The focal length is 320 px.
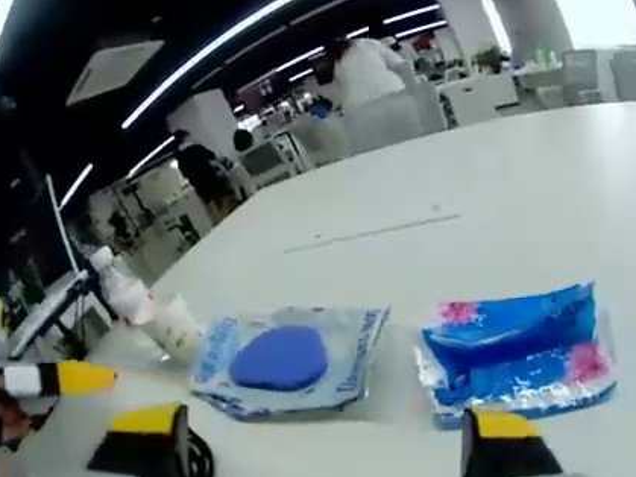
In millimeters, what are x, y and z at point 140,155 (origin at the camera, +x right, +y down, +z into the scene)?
(-3221, -1584, 5040)

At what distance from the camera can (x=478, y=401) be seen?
0.543ft

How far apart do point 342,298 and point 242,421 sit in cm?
17.3

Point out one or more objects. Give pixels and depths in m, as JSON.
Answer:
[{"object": "bottle", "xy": [122, 289], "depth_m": 0.357}, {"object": "blue wipes packet", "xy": [518, 350], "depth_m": 0.173}, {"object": "pad bag", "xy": [286, 357], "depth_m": 0.282}]

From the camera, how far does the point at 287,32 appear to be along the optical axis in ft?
15.618

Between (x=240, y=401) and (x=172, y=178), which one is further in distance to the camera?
(x=172, y=178)

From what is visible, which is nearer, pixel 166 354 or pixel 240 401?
pixel 240 401

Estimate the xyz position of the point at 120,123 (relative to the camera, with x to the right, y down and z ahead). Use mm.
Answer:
(-3344, -2047, 4438)

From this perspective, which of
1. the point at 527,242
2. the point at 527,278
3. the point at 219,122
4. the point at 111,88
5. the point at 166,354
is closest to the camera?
the point at 527,278

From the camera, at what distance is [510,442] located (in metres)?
0.064

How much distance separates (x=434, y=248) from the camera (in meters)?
0.362

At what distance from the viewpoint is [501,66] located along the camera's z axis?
2.467 metres

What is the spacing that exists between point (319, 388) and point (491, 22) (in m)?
5.681

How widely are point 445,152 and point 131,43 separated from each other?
324.5 cm

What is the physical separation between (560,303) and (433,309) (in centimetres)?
12.7

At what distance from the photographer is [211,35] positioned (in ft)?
11.660

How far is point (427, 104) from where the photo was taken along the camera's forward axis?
3.794 ft

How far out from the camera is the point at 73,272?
552mm
